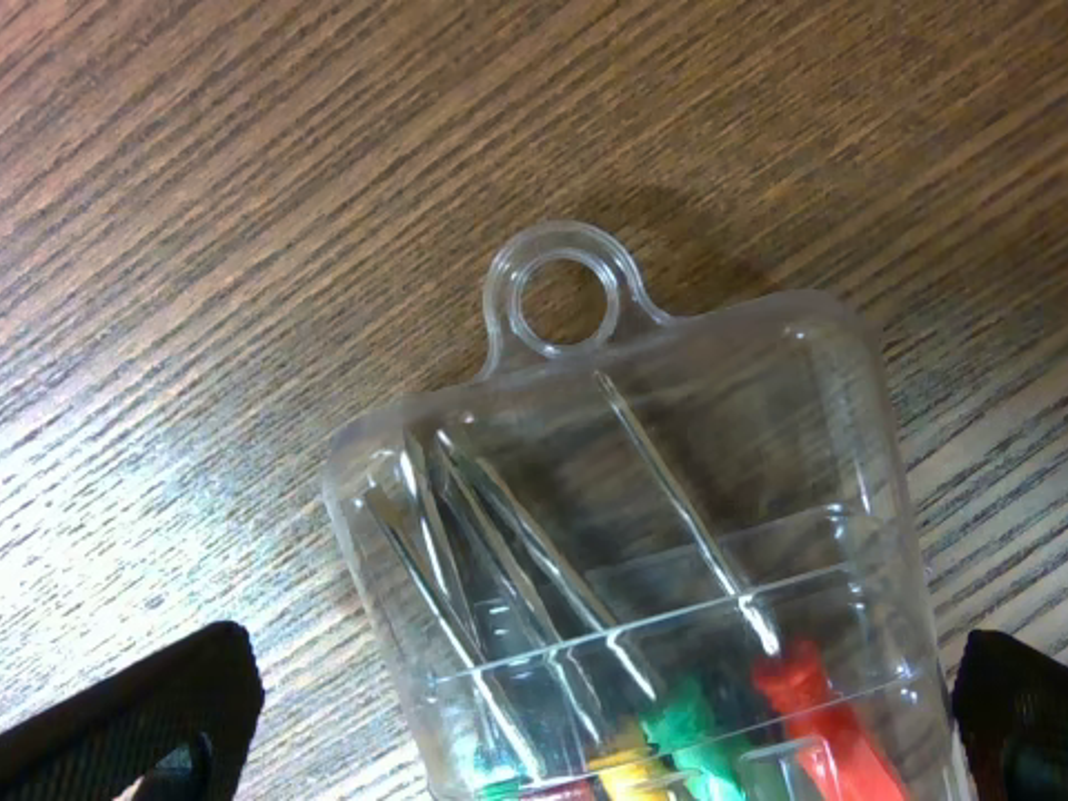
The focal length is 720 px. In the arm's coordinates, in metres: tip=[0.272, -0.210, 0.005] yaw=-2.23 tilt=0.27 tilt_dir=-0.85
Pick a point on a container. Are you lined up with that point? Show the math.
Container: pixel (624, 526)
Going straight down, the gripper lands at: (603, 613)
Gap right in the image ≈ 0.003 m
Gap up in the image ≈ 0.012 m
Image right, in the arm's axes = (cos(yaw), sin(yaw)) = (cos(-2.23), sin(-2.23)) = (-0.612, -0.790)
Image up, in the arm's axes = (-sin(yaw), cos(yaw)) = (0.790, -0.612)
Move = gap right × image right + gap up × image up = 0.003 × (-0.612, -0.790) + 0.012 × (0.790, -0.612) = (0.008, -0.010) m
New position = tip + move = (0.272, -0.210) + (0.008, -0.010) = (0.280, -0.220) m
Length of the move = √(0.008² + (-0.010)²) = 0.013 m
Lined up (within 0.02 m)? 0.013 < 0.02, so yes
